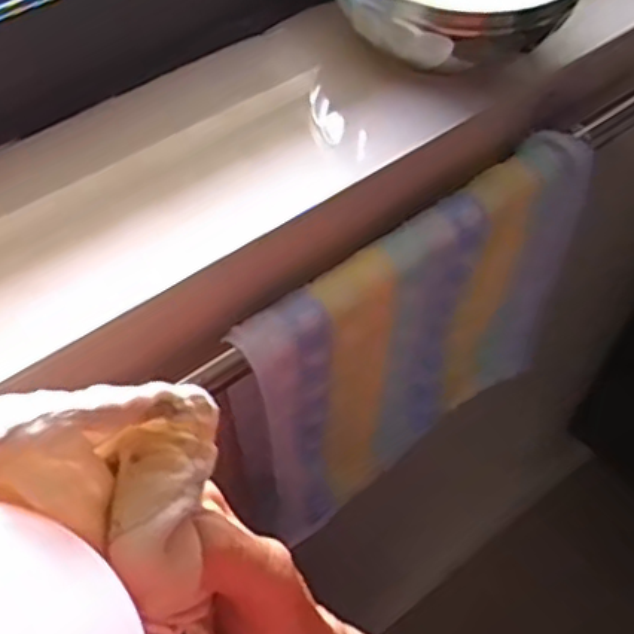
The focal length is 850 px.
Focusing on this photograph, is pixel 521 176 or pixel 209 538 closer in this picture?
pixel 209 538

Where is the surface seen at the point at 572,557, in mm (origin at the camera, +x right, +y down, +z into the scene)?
(394, 373, 1325)

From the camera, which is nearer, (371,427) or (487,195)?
(487,195)

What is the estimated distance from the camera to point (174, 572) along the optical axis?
0.221 m

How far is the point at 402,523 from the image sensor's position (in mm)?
1439

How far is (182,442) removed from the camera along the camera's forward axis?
0.753 feet

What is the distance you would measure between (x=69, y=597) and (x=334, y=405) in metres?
0.288

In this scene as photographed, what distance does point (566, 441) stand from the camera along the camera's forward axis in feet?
3.931

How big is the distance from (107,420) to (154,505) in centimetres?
2.5

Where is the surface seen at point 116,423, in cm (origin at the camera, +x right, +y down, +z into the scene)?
(-5.2, 2.8, 22.0)

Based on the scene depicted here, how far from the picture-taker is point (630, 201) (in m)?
0.874

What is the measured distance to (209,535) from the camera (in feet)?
0.757

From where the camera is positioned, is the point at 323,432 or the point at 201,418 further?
the point at 323,432

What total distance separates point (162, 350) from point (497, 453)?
805 millimetres

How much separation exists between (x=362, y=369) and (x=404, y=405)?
11.3 cm

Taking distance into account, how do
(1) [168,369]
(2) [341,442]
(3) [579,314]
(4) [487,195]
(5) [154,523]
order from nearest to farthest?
(5) [154,523]
(4) [487,195]
(2) [341,442]
(1) [168,369]
(3) [579,314]

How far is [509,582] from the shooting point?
1.414m

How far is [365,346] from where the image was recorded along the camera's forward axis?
0.456 meters

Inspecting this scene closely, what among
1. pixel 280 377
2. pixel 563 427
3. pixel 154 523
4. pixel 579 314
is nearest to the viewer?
pixel 154 523

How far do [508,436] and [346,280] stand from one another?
90.9 centimetres

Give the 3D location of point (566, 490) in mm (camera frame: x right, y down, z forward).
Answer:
(364, 255, 1257)

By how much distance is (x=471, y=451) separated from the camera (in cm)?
131.0

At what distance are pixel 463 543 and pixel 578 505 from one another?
0.229 meters
